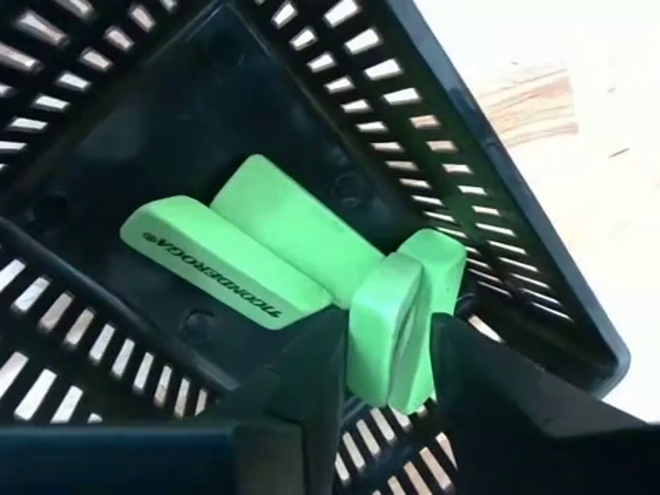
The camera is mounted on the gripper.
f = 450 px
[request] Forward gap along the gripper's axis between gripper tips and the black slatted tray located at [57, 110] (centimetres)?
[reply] Roughly 0.9 centimetres ahead of the tips.
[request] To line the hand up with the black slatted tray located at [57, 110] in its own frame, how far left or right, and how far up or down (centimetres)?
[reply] Go 7.6 centimetres to the left and 5.1 centimetres up.
